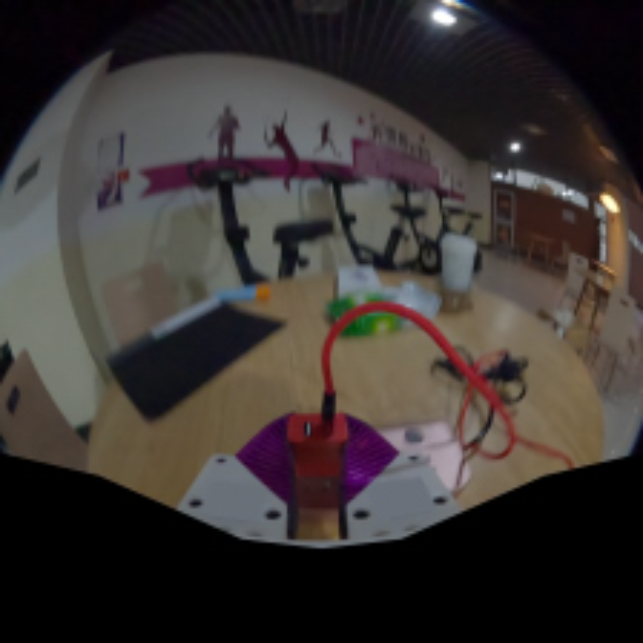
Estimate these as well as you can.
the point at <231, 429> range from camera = 25 cm.
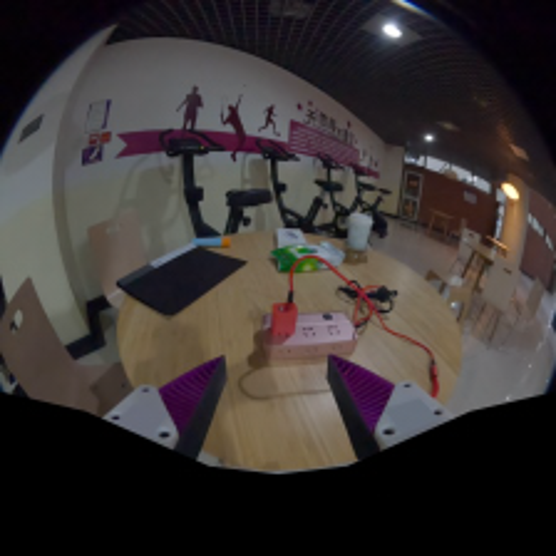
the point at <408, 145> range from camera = 497 cm.
